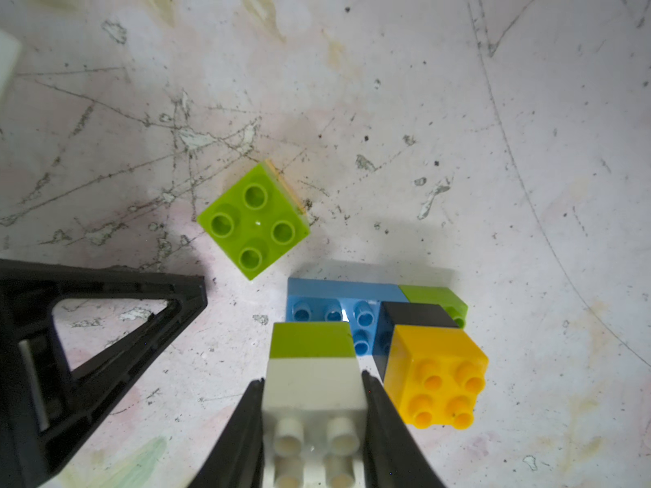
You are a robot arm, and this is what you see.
What is the Euclidean distance between the spot at (97, 411) and the spot at (503, 145)?
[A] 446 millimetres
[B] 47 millimetres
[C] 210 millimetres
[D] 99 millimetres
=> [C] 210 millimetres
Let me know whether the spot at (502, 360) is farther from the camera than 400 millimetres.
[A] No
[B] Yes
=> [A] No
The spot at (97, 411) or the spot at (161, 428), which one's closer?
[A] the spot at (97, 411)
[B] the spot at (161, 428)
=> [A] the spot at (97, 411)
How do the spot at (503, 145) and the spot at (491, 418) compare, which is closer to the camera?
[A] the spot at (503, 145)
[B] the spot at (491, 418)
=> [A] the spot at (503, 145)
How far is the spot at (622, 129) from me, looking through this camera?
[A] 76 millimetres
[B] 152 millimetres
[C] 302 millimetres
[D] 38 millimetres
=> [B] 152 millimetres
Give me the range from the camera to the spot at (470, 327).
[A] 721 millimetres
[B] 358 millimetres
[C] 1451 millimetres
[D] 178 millimetres
=> [D] 178 millimetres
Determine the distance from the spot at (491, 418) to the spot at (502, 360).
[A] 26 millimetres
[B] 47 millimetres
[C] 83 millimetres
[D] 15 millimetres
=> [B] 47 millimetres
